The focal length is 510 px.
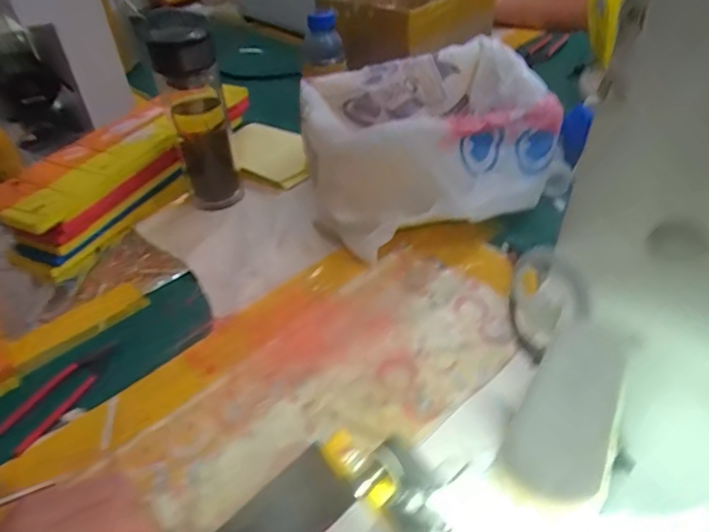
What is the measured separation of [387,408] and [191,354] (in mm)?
183

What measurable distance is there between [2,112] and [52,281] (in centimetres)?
37.2

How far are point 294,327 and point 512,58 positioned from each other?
41.4cm

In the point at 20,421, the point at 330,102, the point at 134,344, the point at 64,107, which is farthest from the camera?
the point at 64,107

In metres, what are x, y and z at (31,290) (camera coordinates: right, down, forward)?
(-0.344, 0.026, 0.543)

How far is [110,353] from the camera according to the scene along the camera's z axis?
0.47m

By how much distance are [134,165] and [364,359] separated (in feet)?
1.20

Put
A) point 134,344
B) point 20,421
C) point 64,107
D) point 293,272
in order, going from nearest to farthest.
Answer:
point 20,421 → point 134,344 → point 293,272 → point 64,107

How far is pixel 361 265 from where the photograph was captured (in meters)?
0.54

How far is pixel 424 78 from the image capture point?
0.64 meters

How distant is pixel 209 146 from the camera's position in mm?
637

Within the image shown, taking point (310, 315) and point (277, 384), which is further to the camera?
point (310, 315)

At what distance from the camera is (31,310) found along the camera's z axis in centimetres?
52.7

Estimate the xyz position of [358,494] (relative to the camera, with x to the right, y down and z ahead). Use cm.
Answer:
(0.2, 10.4, 23.3)

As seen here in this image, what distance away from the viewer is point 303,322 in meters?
0.48

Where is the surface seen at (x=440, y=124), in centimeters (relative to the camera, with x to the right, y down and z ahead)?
(8.2, -13.6, 48.8)

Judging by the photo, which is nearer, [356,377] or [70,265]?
[356,377]

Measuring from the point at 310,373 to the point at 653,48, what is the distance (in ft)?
1.14

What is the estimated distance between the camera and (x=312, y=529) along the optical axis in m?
0.34

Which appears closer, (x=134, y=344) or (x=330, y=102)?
(x=134, y=344)

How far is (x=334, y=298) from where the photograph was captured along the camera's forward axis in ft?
1.67

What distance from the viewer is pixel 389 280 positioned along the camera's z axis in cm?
52.4

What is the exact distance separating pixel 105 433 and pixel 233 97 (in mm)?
513
